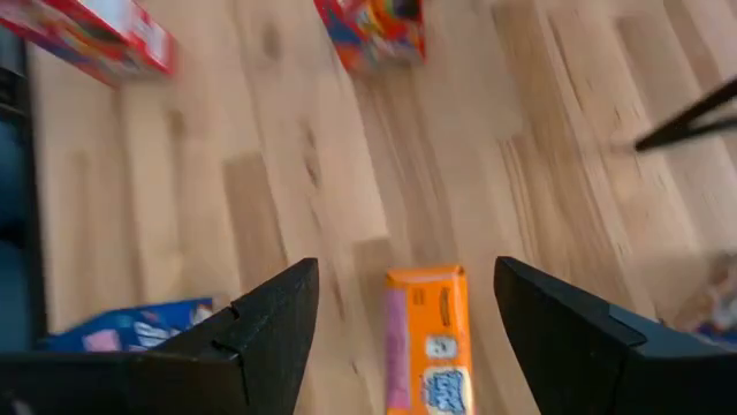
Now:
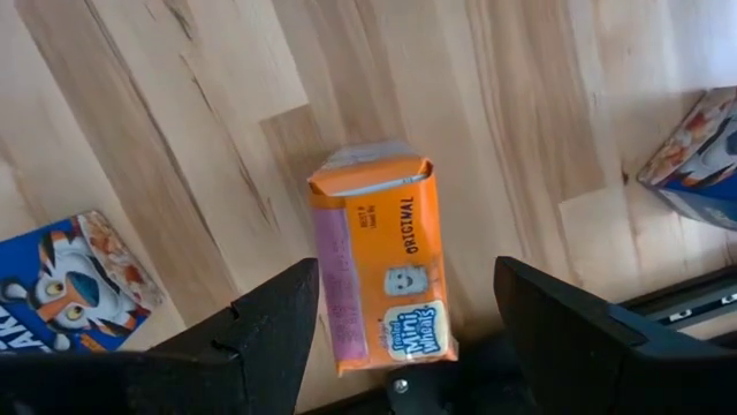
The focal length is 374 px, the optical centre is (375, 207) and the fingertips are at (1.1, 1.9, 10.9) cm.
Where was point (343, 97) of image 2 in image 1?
[414, 235]
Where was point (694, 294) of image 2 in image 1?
out of view
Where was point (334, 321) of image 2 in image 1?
[390, 372]
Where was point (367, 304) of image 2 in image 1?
[413, 362]
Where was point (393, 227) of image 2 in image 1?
[435, 306]
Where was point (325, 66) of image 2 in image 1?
[404, 213]
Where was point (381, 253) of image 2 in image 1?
[426, 324]
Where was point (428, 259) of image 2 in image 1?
[458, 333]
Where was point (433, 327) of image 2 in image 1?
[460, 390]
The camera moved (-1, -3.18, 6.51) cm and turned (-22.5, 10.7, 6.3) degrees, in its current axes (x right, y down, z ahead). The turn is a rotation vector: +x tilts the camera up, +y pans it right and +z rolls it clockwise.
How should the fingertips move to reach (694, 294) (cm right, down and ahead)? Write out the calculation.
In image 1: out of view, so can't triangulate
Depth by eye ≈ 25.7 cm
Right of the camera ≈ 22.2 cm
Down from the camera ≈ 6.1 cm
Offset = (right, down, depth) - fingertips = (22.2, 6.1, 25.7) - (1.1, 1.9, 10.9) = (21.1, 4.2, 14.8) cm
Between the fingers? no
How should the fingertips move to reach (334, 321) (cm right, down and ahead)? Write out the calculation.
In image 1: (390, 372)
Lens distortion: small
Corrected for the turn = (390, 372) rotated by (22.5, -10.7, -6.3) degrees = (330, 217)
Disparity in y = 217 - 321 = -104 px
Pixels from centre = 217 - 207 = 10 px
Depth = (focal length * move down - pixels from centre * move ahead) / disparity = (374 * (-3.18) - 10 * 6.51) / (-104) = (-1189.32 - 65.1) / (-104) = -1254.42 / (-104) = 12.1 cm
Right of the camera = (x - centre x) * depth / focal length = (334 - 375) * 12.1 / 374 = -1.3 cm
Down from the camera = (y - centre y) * depth / focal length = (321 - 207) * 12.1 / 374 = 3.7 cm
Offset = (right, down, depth) - fingertips = (-1.3, 3.7, 12.1) - (1.1, 1.9, 10.9) = (-2.4, 1.8, 1.2) cm
Between the fingers? no
